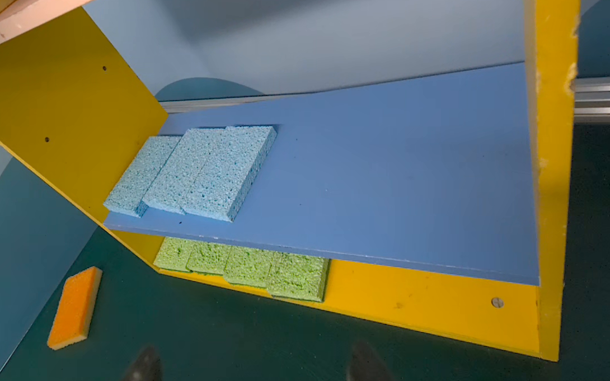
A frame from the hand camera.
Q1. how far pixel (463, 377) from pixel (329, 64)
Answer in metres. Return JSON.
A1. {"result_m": 0.386}

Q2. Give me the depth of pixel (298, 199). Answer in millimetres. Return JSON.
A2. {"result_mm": 388}

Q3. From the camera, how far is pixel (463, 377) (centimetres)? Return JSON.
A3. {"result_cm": 39.1}

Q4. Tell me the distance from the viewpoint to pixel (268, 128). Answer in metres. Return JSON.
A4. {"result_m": 0.449}

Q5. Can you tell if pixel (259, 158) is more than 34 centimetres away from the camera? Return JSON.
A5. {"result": true}

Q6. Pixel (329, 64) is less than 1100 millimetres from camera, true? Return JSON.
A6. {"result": true}

